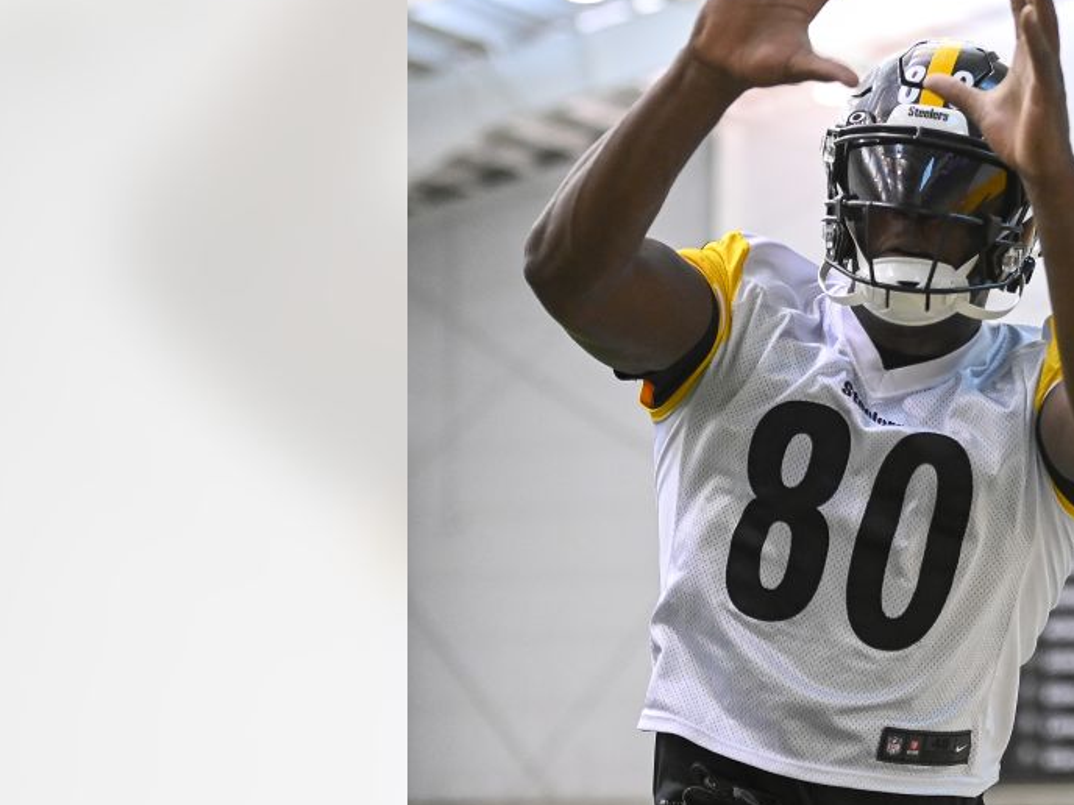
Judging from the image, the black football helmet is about 0.29 m long.
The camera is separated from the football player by 3.47 m.
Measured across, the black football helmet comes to 0.21 m.
